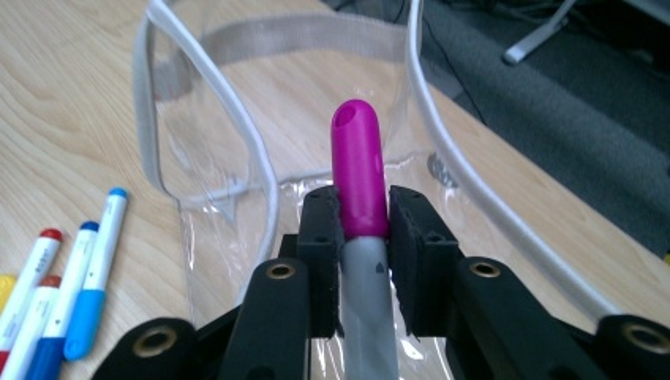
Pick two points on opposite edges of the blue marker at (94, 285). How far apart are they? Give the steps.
Physical size ≈ 13.2 cm
Edges: (74, 359), (122, 189)
Apparent size = √((122 − 74)² + (359 − 189)²) = 177 px
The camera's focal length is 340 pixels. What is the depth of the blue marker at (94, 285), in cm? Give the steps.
Depth = focal length × physical size / apparent size = 340 × 13.2 / 177 = 25.4 cm
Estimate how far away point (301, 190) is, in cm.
33.4
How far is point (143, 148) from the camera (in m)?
0.203
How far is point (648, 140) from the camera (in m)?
1.354
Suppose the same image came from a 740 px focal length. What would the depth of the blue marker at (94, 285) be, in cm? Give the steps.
Depth = focal length × physical size / apparent size = 740 × 13.2 / 177 = 55.2 cm
